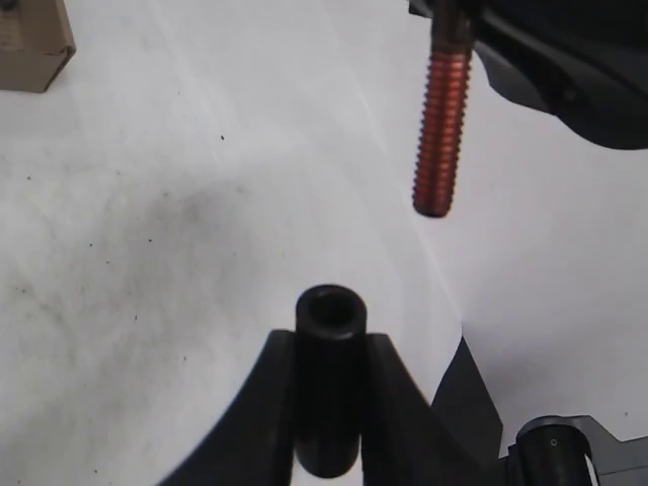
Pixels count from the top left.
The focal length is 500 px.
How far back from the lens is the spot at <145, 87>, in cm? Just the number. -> 37.3
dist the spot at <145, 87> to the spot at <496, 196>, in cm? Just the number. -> 38.1
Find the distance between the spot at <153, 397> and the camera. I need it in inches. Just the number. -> 11.2
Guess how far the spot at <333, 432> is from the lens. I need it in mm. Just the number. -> 111
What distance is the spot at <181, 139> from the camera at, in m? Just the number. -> 0.382
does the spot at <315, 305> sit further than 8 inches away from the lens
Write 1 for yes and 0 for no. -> 0
